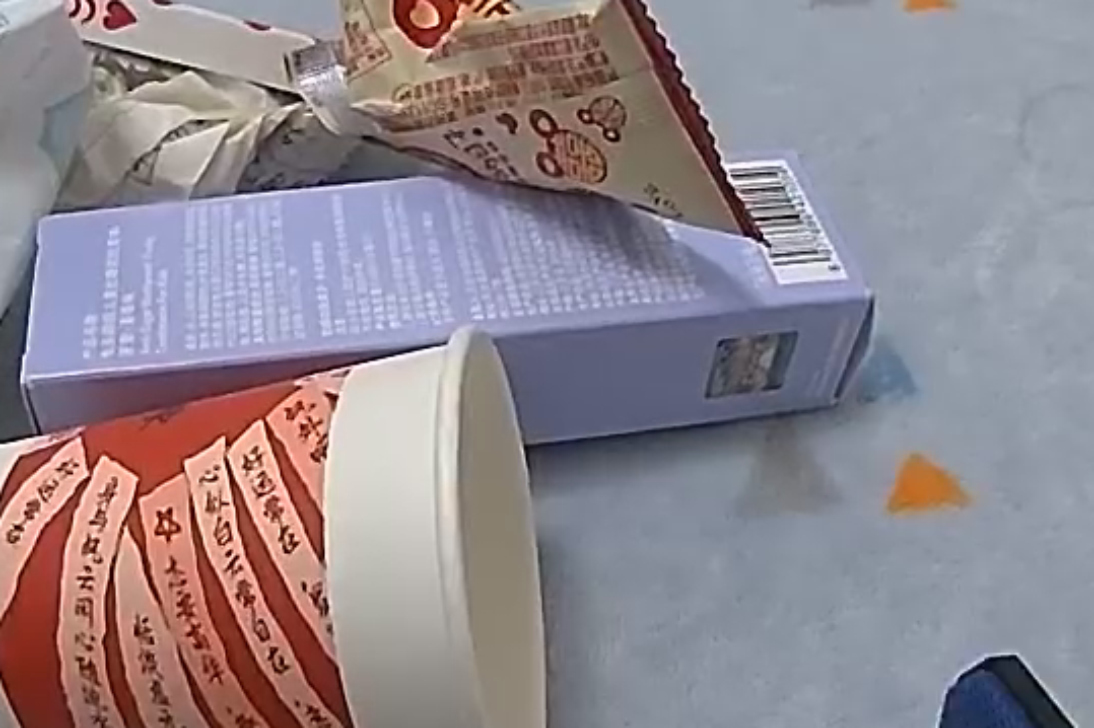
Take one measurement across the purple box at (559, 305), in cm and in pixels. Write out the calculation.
True span ~ 14.9 cm
Edges: (29, 326), (868, 293)
Span in the image = sqrt((868 - 29)**2 + (326 - 293)**2) = 840 px
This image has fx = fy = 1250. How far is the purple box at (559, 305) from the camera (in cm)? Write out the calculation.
Depth = focal length * true span / span in the image = 1250 * 14.9 / 840 = 22.2 cm
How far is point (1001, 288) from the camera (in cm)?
25.5
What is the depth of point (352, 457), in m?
0.15
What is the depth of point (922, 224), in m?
0.27
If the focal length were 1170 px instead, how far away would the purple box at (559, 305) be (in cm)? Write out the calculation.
Depth = focal length * true span / span in the image = 1170 * 14.9 / 840 = 20.8 cm
